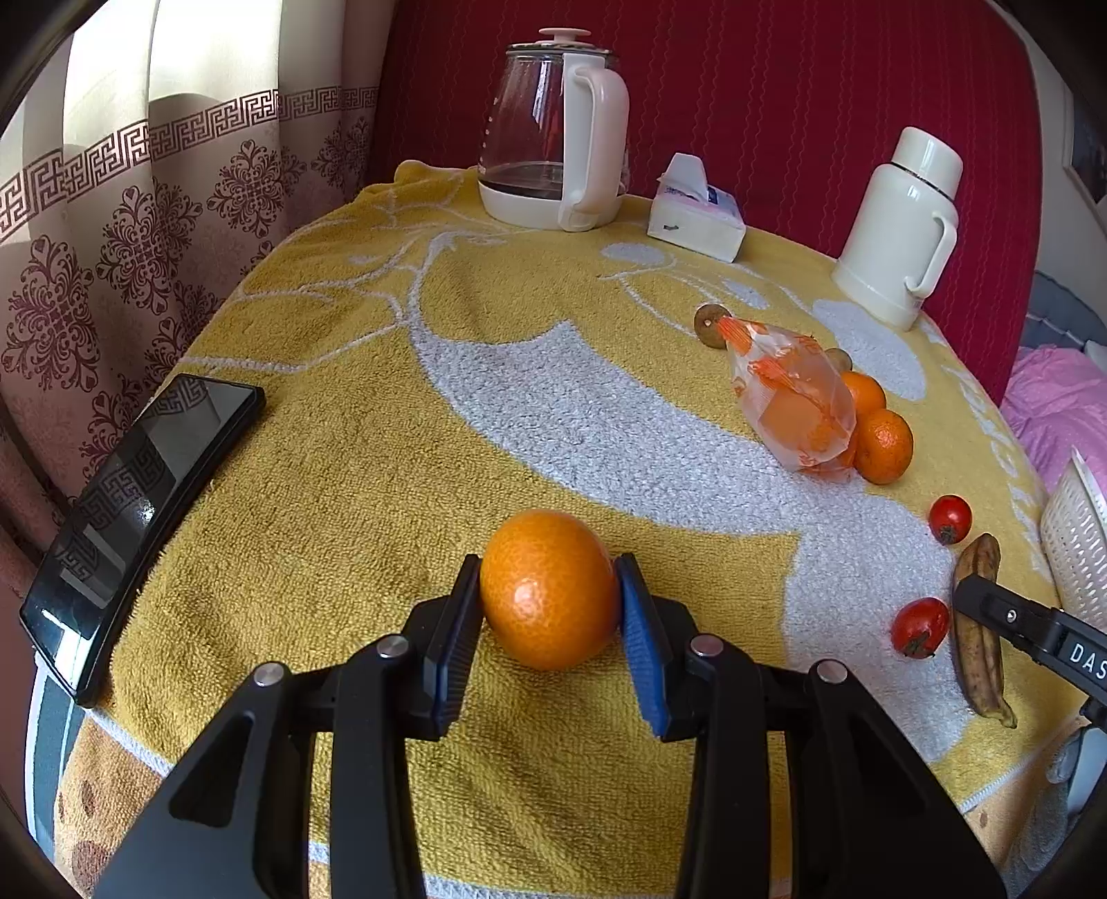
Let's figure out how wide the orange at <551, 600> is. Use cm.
about 3.6 cm
